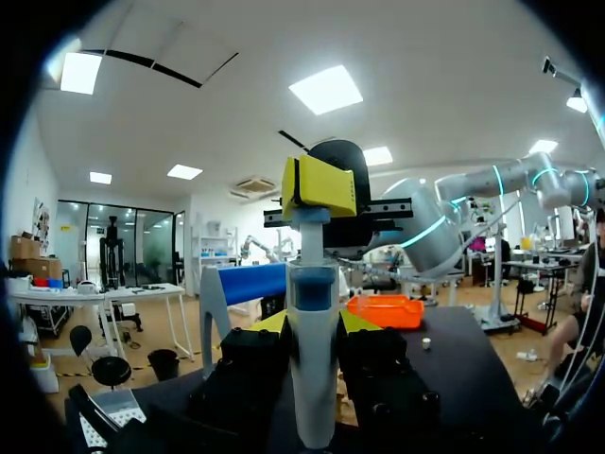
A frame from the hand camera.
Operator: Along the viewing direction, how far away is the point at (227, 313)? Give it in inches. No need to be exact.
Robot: 11 inches.
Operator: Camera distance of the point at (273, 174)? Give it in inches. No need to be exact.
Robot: 153 inches.
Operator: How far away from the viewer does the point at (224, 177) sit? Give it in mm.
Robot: 3723 millimeters.
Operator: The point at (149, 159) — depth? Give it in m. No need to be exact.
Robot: 2.37 meters.
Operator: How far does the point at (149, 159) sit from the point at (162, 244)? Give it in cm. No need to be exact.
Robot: 313 centimeters.
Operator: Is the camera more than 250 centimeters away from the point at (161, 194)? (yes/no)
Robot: Yes.
